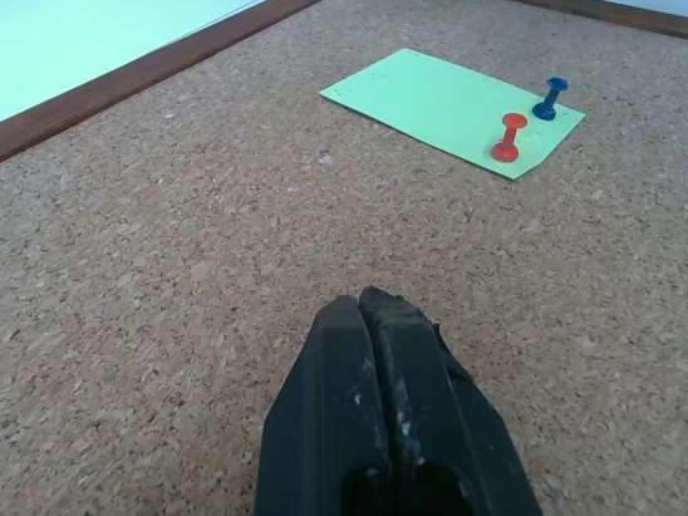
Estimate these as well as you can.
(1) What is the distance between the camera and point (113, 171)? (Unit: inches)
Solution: 5.7in.
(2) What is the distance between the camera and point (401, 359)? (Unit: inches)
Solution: 2.7in.
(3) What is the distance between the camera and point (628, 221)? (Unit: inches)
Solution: 5.3in.
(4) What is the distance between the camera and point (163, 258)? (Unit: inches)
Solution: 4.8in.
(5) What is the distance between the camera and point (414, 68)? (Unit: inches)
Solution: 7.6in.
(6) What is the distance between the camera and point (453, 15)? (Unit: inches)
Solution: 9.1in.
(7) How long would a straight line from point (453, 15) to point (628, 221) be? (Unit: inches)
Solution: 5.7in.
